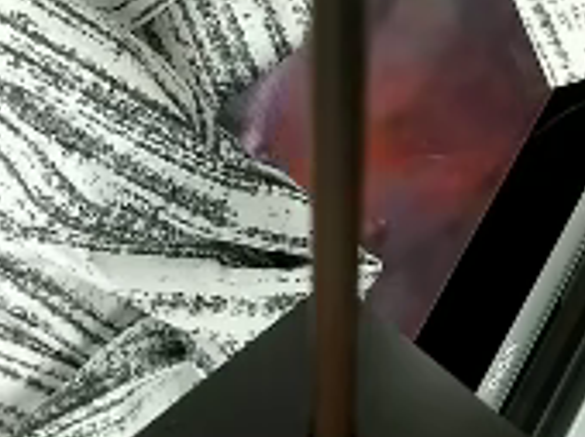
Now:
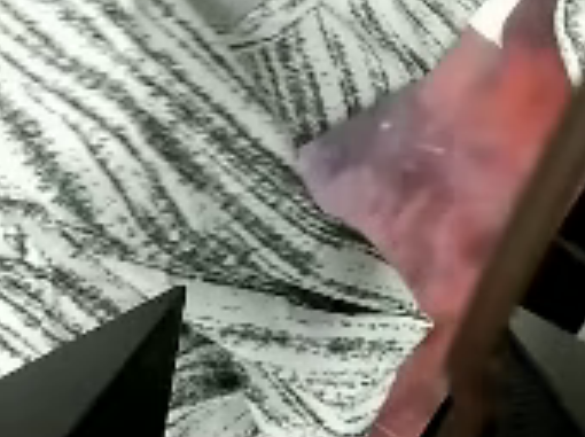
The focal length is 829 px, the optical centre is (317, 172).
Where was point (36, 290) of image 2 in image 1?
out of view
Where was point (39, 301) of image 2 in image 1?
out of view
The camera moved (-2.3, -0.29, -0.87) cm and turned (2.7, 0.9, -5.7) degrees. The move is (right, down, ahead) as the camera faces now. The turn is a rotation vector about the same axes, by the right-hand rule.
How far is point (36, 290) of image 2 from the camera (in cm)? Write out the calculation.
Match in image 1: out of view, so can't triangulate
Estimated depth ≈ 25.4 cm
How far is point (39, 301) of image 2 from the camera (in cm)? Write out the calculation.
Match in image 1: out of view, so can't triangulate
Estimated depth ≈ 25.4 cm
